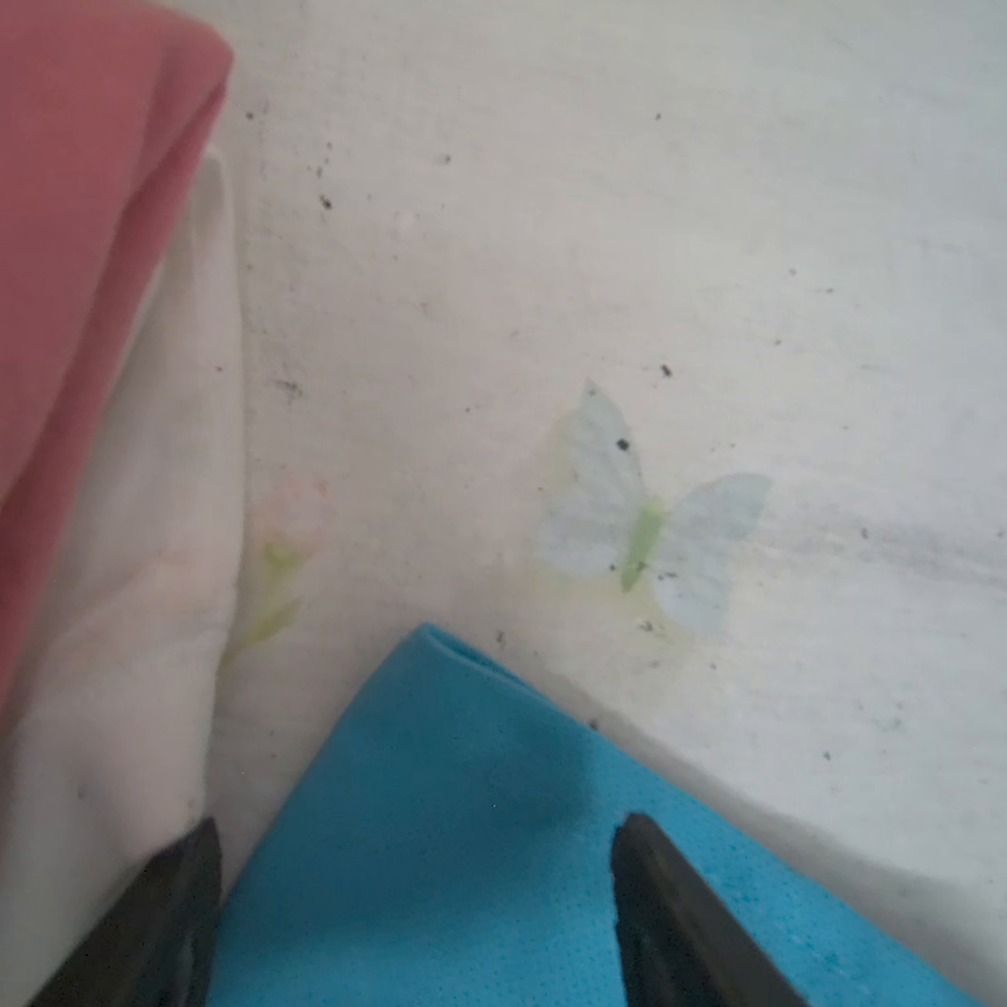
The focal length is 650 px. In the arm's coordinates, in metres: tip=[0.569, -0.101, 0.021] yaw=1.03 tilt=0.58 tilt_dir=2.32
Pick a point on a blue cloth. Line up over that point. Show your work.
Blue cloth: pixel (420, 913)
Spot straight below the gripper: (417, 841)
Gap right in the picture ≈ 0.000 m
Gap up in the picture ≈ -0.010 m
Picture right, in the arm's axes = (cos(yaw), sin(yaw)) = (cos(1.03), sin(1.03)) = (0.515, 0.857)
Picture up, in the arm's axes = (-sin(yaw), cos(yaw)) = (-0.857, 0.515)
Move = gap right · picture right + gap up · picture up = 0.000 · (0.515, 0.857) + (-0.010) · (-0.857, 0.515) = (0.009, -0.005) m
Goal = tip + move = (0.569, -0.101) + (0.009, -0.005) = (0.578, -0.106) m
Distance to move = √(0.009² + (-0.005)²) = 0.010 m
Lined up before the move (within 0.02 m)? 0.010 < 0.02, so yes
